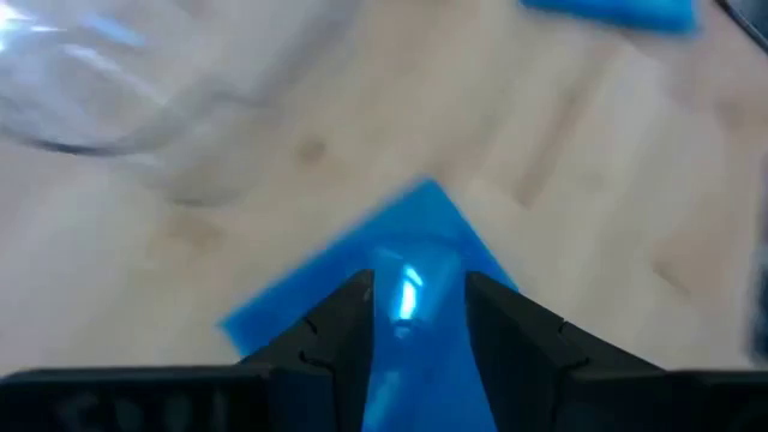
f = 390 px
> The blue case near (413, 240) — how far ahead of the fingertips along the approach axis? Tell me briefly.
Estimated 0.116 meters.
